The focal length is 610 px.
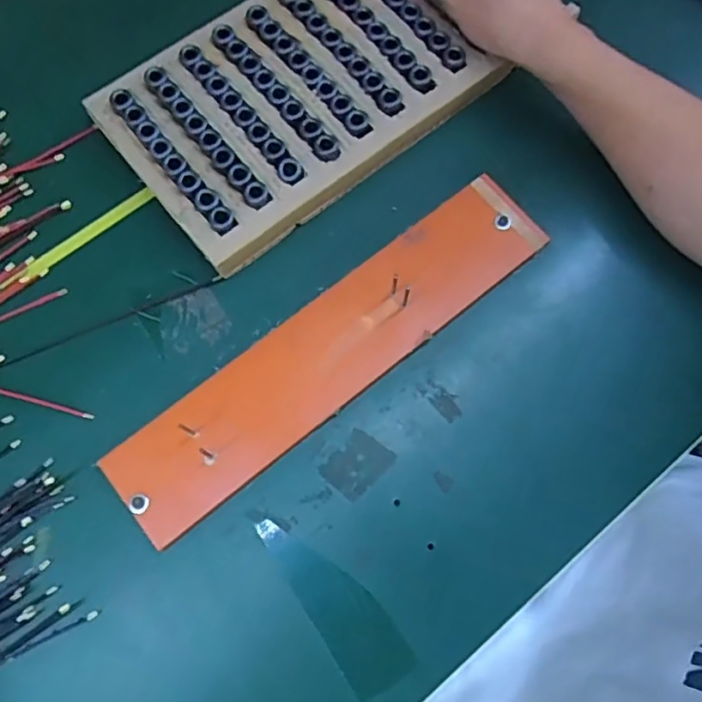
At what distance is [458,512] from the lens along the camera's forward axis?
0.411m

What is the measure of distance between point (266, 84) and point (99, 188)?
0.486 feet

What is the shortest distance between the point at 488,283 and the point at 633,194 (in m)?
0.127

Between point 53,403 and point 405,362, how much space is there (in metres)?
0.243

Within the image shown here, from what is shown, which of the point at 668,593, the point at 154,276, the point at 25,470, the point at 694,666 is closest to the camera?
the point at 694,666

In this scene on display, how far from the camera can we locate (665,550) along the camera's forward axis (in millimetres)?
328

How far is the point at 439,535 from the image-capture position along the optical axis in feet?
1.328

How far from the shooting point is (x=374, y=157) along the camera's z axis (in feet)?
1.490

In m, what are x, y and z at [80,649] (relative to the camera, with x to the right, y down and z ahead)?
(-0.166, 0.183, 0.376)

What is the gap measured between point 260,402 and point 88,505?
12.7 centimetres

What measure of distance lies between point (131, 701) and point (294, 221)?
1.077 ft

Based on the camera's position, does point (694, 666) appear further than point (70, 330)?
No

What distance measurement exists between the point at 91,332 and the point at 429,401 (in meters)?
0.245

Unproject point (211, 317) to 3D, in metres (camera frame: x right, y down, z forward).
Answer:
(-0.100, -0.024, 0.441)

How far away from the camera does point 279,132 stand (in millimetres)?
450

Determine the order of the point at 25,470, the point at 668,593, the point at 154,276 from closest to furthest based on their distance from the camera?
the point at 668,593, the point at 25,470, the point at 154,276

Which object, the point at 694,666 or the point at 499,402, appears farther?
the point at 499,402

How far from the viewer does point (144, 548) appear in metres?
0.388

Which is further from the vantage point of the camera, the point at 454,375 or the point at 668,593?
the point at 454,375

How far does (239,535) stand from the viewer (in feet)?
1.299

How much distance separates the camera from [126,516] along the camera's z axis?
1.285 ft

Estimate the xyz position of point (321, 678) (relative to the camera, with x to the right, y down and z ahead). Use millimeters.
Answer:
(-18, 201, 377)

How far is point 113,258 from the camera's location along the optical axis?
0.449 m
